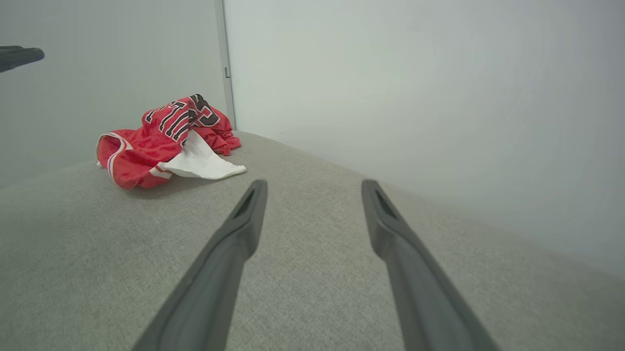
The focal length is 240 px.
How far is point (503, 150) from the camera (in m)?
0.43
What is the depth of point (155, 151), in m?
0.35
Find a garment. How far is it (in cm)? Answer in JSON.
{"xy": [135, 152], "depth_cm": 33.1}
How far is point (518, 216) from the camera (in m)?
0.44
